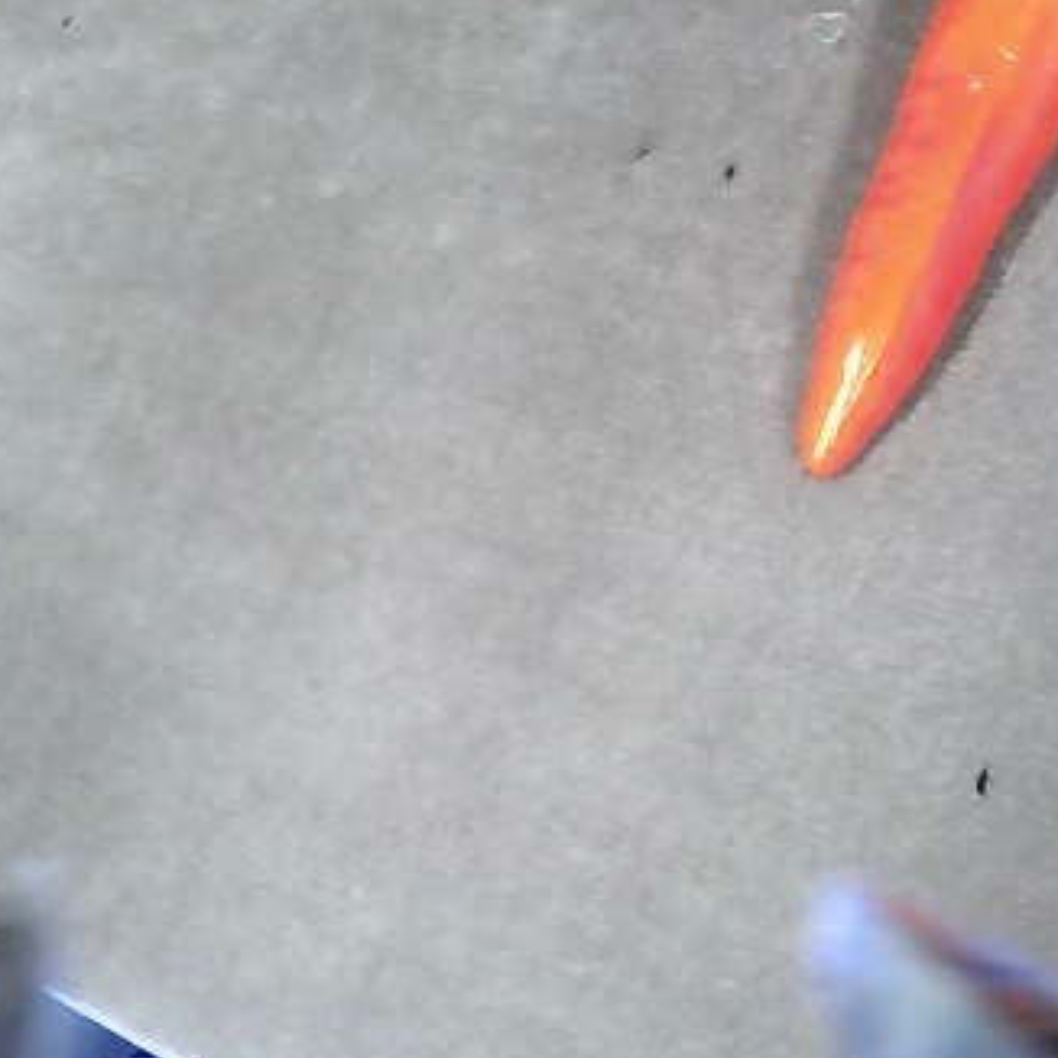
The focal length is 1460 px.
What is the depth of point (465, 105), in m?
0.398
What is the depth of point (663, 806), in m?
0.330
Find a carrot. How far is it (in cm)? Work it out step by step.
Pixel: (1030, 4)
Opposite edges: (898, 108), (1032, 180)
Span in pixels = √((1032 - 898)² + (180 - 108)²) = 152 px
True span ≈ 3.4 cm
Depth = focal length × true span / span in pixels = 1460 × 3.4 / 152 = 32.7 cm
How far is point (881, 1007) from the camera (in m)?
0.117
